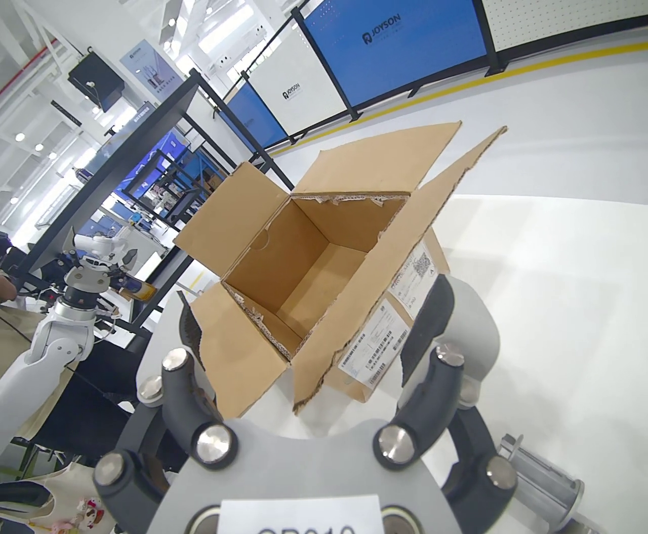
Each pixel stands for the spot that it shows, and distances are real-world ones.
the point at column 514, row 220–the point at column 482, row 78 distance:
2167 millimetres.
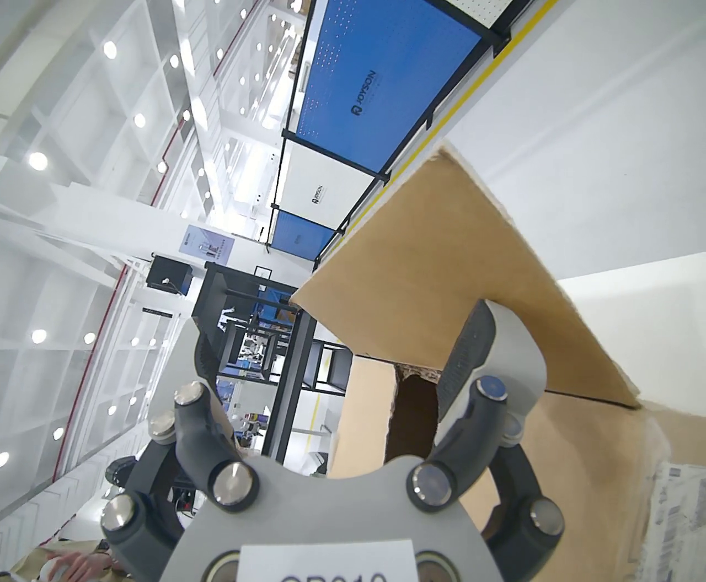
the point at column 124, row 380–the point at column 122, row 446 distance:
1158 millimetres.
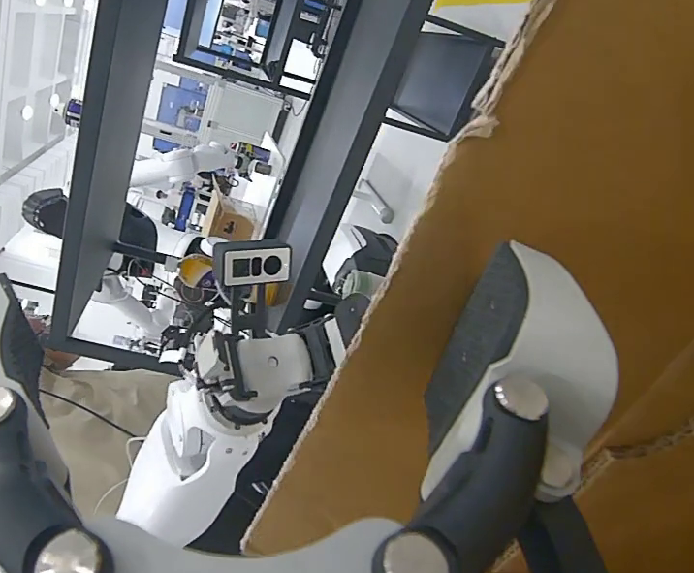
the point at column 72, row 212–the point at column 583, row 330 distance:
612 millimetres.
